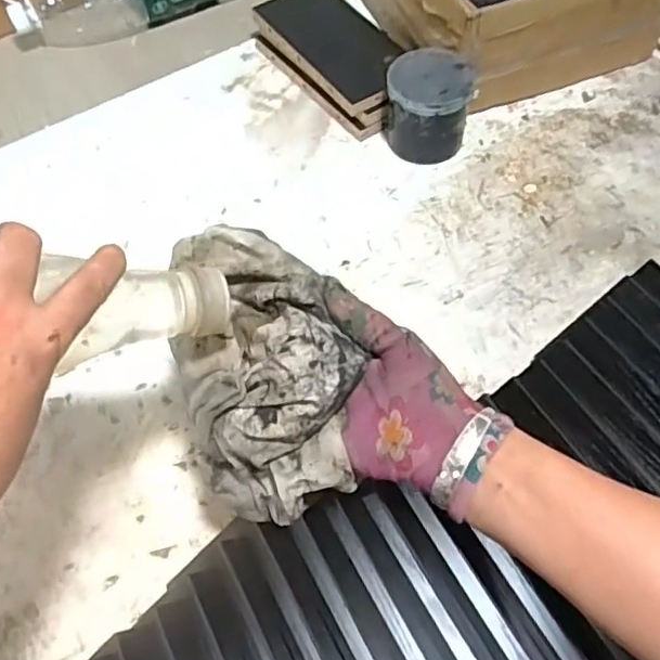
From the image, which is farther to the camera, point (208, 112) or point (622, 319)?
point (208, 112)

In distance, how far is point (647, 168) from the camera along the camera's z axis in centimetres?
65.6

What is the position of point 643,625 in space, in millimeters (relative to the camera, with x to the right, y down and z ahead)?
(145, 137, 302)

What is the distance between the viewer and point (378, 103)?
2.211 feet

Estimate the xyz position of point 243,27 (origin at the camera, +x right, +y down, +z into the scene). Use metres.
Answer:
(-0.108, -0.375, 0.796)

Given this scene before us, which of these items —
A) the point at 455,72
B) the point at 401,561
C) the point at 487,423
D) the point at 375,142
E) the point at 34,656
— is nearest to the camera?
the point at 487,423

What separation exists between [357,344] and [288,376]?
5.3 centimetres

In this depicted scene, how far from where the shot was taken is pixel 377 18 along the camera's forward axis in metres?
0.82

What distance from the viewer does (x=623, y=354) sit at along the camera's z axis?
0.47 m

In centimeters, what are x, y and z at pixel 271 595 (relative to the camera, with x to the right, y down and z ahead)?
(-3.5, 16.1, 39.2)

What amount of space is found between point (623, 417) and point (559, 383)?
0.153 feet

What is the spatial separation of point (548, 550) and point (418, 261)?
1.071 ft

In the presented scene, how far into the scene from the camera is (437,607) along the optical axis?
0.38 meters

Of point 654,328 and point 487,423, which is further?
point 654,328

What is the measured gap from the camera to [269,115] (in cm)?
72.6

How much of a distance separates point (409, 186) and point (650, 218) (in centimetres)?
23.2

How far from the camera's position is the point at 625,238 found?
1.992ft

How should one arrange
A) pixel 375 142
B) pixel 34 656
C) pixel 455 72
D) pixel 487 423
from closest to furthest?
pixel 487 423, pixel 34 656, pixel 455 72, pixel 375 142

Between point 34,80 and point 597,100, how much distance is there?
0.66 m

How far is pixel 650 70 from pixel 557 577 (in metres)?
0.64

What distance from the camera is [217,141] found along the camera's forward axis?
2.299 feet

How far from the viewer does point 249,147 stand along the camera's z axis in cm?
69.1

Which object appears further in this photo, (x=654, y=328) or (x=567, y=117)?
(x=567, y=117)
